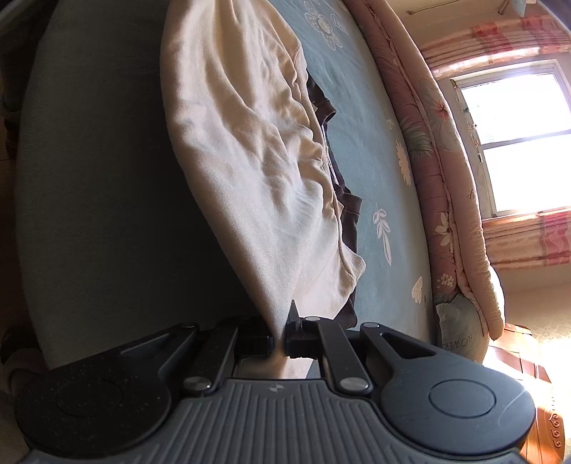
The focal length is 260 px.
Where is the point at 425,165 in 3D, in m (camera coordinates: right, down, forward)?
(0.538, -0.286, 0.814)

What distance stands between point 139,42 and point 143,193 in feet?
0.498

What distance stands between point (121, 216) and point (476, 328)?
1059mm

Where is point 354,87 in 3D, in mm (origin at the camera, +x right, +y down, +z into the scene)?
(190, -377, 537)

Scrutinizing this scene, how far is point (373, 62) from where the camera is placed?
0.809m

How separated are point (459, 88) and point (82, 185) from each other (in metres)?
2.917

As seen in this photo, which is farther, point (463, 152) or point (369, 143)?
point (463, 152)

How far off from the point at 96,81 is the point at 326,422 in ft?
0.778

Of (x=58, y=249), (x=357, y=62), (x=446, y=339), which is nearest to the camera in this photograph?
(x=58, y=249)

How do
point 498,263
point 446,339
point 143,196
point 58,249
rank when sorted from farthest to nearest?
point 498,263, point 446,339, point 143,196, point 58,249

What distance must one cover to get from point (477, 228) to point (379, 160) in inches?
21.26

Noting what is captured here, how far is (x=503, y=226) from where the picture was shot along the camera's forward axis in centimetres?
165.9

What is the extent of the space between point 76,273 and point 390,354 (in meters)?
0.165

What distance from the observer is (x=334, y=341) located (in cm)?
8.0

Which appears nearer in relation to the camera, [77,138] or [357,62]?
[77,138]

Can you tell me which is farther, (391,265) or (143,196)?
(391,265)

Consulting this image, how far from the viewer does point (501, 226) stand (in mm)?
1674

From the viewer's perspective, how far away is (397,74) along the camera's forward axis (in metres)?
0.805

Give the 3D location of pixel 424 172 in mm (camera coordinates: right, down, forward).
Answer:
(530, -259, 821)

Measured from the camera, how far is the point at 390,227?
537 mm

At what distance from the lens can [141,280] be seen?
0.160 metres

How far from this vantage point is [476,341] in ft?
2.329

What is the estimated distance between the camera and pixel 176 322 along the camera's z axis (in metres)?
0.173
